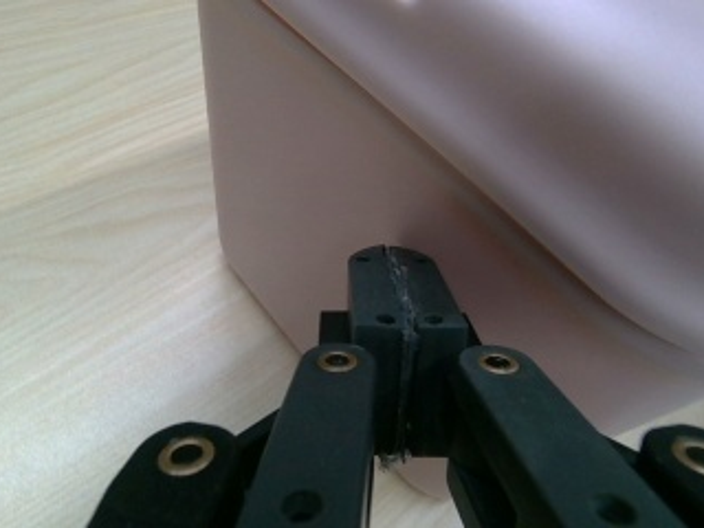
Report the depth value at the spot at pixel (397, 364).
A. 3 inches
B. 5 inches
C. 2 inches
D. 9 inches
A

Which is the more distant of the spot at pixel (115, 317) and the spot at pixel (14, 489)?
A. the spot at pixel (115, 317)
B. the spot at pixel (14, 489)
A

What's the distance from my viewpoint to the spot at pixel (465, 49)?
A. 1 inch
B. 3 inches
B

What distance is there between the spot at pixel (14, 489) and the spot at pixel (381, 311)?
A. 6 inches
B. 3 inches
C. 1 inch
A

Which sits in front relative to the camera, the spot at pixel (381, 311) or the spot at pixel (687, 203)?
A. the spot at pixel (381, 311)
B. the spot at pixel (687, 203)
B

How far is the spot at pixel (3, 388) from where the picture was taken?
A. 6 inches
B. 5 inches
A

